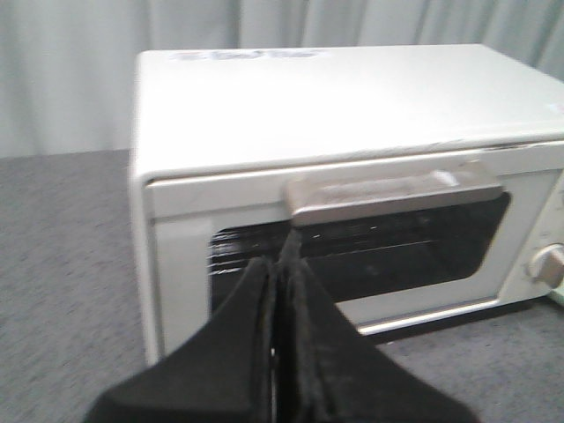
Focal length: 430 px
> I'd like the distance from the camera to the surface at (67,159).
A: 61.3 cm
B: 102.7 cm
A: 61.3 cm
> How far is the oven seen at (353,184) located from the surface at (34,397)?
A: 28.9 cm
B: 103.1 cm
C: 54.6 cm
A: 28.9 cm
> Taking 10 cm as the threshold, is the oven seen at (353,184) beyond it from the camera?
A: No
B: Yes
B: Yes
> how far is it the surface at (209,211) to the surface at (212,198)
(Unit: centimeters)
1.0 cm
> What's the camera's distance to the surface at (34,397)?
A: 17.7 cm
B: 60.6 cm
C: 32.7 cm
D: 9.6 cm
C: 32.7 cm
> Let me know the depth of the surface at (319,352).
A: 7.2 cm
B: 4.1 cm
A: 7.2 cm
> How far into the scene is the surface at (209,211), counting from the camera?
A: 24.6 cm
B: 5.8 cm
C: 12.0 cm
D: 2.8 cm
A: 24.6 cm
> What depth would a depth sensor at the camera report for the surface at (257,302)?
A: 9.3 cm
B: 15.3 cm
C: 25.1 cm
A: 9.3 cm
